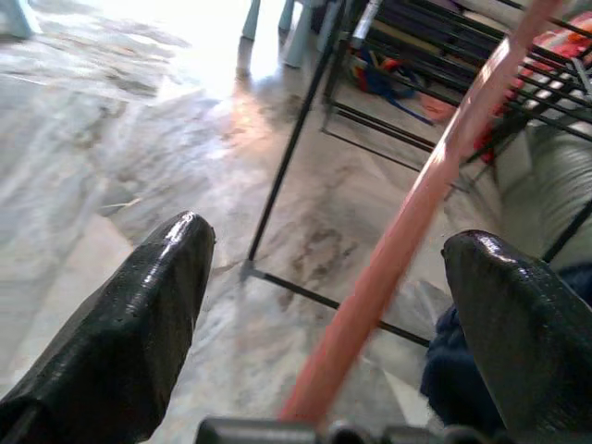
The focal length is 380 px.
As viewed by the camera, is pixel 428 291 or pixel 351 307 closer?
pixel 351 307

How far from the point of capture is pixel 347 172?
1213mm

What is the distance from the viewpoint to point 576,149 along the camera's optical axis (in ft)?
2.97

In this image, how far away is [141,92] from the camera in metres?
1.20

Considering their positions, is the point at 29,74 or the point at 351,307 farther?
the point at 29,74

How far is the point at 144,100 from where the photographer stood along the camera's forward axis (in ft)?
3.88

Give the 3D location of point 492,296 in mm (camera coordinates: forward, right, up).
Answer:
(79, 42, -16)

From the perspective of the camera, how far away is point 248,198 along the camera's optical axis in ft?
3.41

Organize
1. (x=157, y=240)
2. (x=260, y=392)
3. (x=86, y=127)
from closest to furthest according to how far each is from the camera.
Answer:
1. (x=157, y=240)
2. (x=260, y=392)
3. (x=86, y=127)

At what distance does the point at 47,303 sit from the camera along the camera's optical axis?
746 millimetres

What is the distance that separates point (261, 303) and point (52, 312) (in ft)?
1.37

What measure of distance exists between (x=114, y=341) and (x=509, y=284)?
0.07m

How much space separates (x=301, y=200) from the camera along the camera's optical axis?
1.09 metres

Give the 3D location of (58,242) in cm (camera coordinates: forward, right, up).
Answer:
(83.1, -52.3, -5.3)

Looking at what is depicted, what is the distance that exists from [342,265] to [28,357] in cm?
68.9

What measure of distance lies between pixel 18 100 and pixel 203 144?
519 millimetres

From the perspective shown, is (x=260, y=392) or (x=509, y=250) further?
(x=260, y=392)

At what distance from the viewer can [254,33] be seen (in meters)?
1.58

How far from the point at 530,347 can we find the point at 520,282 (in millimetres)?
12

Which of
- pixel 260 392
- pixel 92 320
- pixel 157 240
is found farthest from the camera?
pixel 260 392

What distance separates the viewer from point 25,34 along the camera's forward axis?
122.1cm

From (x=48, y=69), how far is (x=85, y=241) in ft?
2.18

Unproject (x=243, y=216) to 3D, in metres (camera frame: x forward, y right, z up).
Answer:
(0.996, -0.136, 0.004)
